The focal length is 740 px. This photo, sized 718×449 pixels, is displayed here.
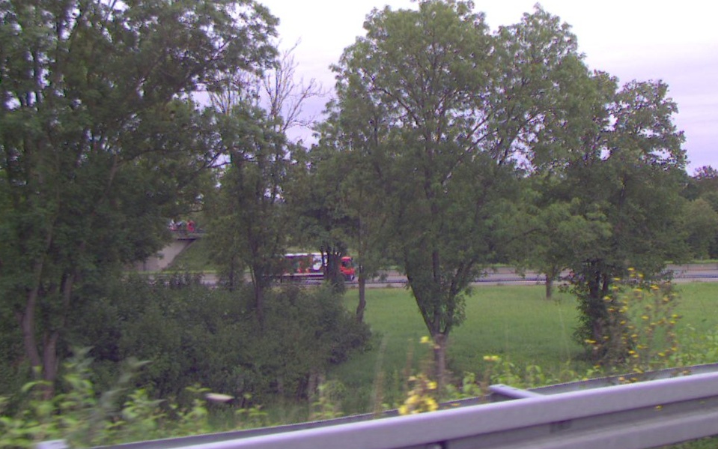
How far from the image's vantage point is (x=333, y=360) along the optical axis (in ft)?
117

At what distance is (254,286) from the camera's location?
34021mm

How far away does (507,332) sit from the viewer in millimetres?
43475

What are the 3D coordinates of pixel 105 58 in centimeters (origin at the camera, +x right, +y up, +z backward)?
(-765, 482, -2215)

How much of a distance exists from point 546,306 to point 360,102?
32361mm

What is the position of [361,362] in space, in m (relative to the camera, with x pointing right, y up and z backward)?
(0.10, -6.25, -34.93)

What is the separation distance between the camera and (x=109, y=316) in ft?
99.2

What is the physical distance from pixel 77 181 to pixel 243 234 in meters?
13.5

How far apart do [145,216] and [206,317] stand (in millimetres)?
10204

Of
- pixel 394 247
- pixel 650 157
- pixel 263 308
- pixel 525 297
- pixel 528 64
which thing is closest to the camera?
pixel 528 64

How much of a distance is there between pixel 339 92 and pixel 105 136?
11356 millimetres

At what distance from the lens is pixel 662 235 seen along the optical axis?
35.1 m

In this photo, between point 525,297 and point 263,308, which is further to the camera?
point 525,297

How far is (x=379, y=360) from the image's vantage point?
116 ft

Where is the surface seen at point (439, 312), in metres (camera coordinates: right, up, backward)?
(3.29, -3.47, -30.20)

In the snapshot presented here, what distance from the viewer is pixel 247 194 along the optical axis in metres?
32.2

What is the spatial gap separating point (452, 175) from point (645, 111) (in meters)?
11.9

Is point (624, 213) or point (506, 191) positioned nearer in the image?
point (506, 191)

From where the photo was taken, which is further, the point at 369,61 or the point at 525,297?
the point at 525,297

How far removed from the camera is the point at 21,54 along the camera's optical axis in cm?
1989

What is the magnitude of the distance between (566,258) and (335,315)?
37.9ft

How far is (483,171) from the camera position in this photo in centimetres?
3025

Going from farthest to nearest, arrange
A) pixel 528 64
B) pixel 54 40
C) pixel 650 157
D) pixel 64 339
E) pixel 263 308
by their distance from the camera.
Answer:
1. pixel 650 157
2. pixel 263 308
3. pixel 528 64
4. pixel 64 339
5. pixel 54 40
